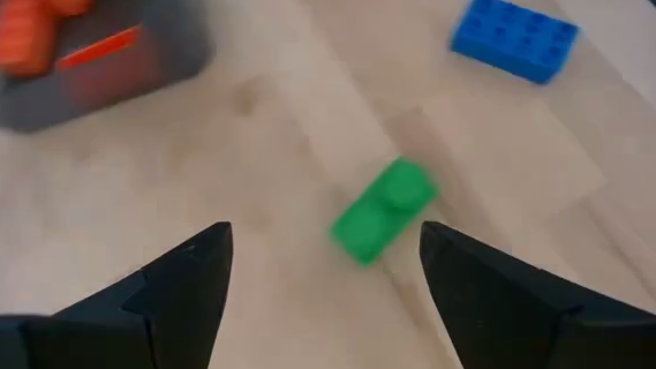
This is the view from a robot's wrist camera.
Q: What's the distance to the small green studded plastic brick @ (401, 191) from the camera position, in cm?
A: The camera is 19.6cm from the small green studded plastic brick @ (401, 191).
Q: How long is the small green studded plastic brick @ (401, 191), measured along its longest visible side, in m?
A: That's around 0.058m.
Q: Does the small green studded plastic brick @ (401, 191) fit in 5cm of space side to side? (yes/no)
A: yes
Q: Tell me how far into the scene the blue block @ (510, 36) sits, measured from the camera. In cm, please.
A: Roughly 22.0cm from the viewpoint.
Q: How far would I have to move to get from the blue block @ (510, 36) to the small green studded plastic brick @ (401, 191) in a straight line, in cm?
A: I get 12.0cm.
